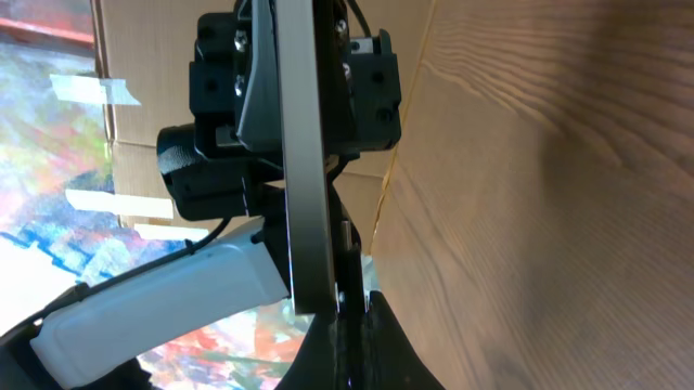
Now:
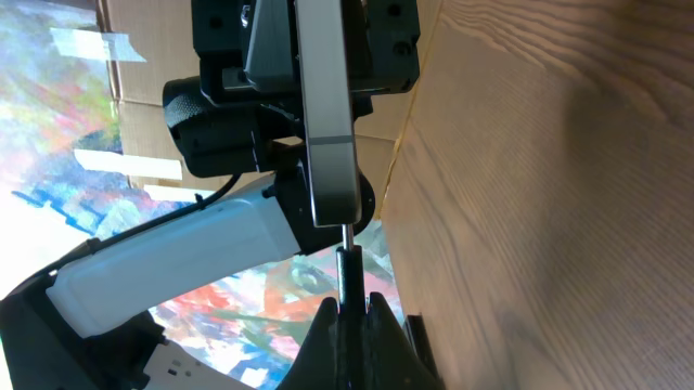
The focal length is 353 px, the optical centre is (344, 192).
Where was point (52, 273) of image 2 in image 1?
[37, 323]
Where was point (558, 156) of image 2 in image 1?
[533, 195]
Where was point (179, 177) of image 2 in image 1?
[170, 216]
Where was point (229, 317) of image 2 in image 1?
[218, 359]
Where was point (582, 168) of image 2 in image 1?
[555, 207]
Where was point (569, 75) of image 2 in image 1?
[538, 121]
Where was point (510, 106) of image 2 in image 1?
[487, 147]
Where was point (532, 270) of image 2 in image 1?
[516, 305]
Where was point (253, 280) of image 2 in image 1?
[243, 319]
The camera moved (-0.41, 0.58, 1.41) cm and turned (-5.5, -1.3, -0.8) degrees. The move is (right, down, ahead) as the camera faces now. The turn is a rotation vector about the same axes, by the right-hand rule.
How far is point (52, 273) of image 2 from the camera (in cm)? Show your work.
Same point in image 1: (37, 323)
Lens distortion: small
With the camera's turn undone = (37, 323) rotated by (5.5, 1.3, 0.8) degrees = (58, 280)
Shift in y = 280 − 273 = 7 px, too small to triangulate
Estimated depth ≈ 26.3 cm
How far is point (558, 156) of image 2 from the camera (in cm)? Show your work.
Same point in image 1: (533, 195)
Lens distortion: small
With the camera's turn undone = (533, 195) rotated by (5.5, 1.3, 0.8) degrees = (544, 164)
Shift in x = 544 − 558 = -14 px
Pixels from centre = 544 − 344 = 200 px
Depth = (focal length × move right − pixels from centre × move ahead) ÷ shift = (353 × (-0.41) − 200 × 1.41) ÷ (-14) = (-144.73 − 282) ÷ (-14) = -426.73 ÷ (-14) = 30.5 cm
